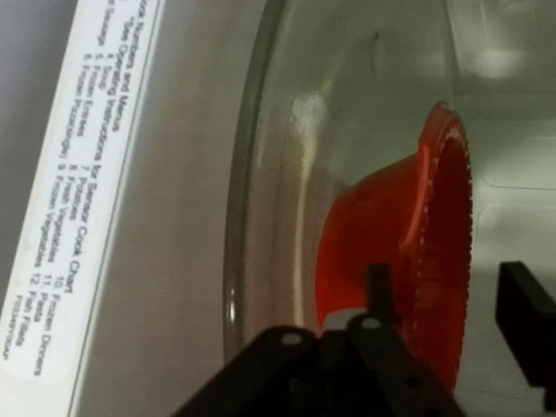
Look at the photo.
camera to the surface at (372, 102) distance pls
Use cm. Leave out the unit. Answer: 27.5
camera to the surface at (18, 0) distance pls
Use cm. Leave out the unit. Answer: 18.9
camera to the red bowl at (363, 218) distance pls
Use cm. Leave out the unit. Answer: 20.0
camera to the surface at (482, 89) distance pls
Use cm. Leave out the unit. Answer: 52.0
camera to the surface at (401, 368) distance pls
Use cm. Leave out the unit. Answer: 9.7
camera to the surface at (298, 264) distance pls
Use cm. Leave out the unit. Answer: 20.9
